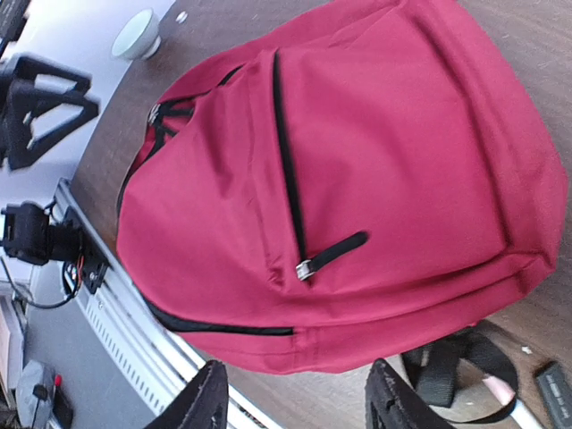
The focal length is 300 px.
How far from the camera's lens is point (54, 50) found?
404 millimetres

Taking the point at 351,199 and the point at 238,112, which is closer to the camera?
the point at 351,199

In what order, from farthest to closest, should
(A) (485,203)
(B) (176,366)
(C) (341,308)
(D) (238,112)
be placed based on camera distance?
(B) (176,366) → (D) (238,112) → (C) (341,308) → (A) (485,203)

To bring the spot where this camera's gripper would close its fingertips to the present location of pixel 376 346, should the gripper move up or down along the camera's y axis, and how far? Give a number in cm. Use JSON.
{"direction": "down", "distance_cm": 3.8}

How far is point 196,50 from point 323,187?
0.351 metres

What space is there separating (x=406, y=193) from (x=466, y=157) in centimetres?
5.4

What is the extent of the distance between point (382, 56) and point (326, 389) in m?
0.290

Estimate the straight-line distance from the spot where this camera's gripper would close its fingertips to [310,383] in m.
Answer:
0.186

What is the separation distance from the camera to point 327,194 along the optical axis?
0.224 meters

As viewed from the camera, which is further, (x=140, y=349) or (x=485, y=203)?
(x=140, y=349)

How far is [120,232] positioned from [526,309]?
391mm

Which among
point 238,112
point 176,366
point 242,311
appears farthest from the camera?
point 176,366

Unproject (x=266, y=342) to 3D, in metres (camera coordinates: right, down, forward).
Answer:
(-0.018, 0.101, 0.219)

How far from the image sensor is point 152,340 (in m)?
0.333

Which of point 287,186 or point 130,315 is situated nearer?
point 287,186

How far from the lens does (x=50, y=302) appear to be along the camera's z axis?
18.56 inches

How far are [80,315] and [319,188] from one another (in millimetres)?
464

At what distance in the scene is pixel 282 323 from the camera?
0.226 m

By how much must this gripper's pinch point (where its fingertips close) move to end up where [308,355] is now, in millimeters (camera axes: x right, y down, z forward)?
(12, 52, 117)

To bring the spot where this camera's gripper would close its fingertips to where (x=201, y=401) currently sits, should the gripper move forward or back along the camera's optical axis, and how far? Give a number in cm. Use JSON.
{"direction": "back", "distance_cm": 2.4}

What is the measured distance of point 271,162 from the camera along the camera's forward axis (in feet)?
0.783

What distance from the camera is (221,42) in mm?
396

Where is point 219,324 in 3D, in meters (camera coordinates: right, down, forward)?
(-0.059, 0.094, 0.237)

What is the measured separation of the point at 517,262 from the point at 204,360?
0.309 m

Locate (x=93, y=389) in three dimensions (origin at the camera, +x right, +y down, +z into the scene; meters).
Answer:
(-0.326, 0.293, 0.368)

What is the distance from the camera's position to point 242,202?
25.5 centimetres

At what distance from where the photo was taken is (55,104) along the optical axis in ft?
0.542
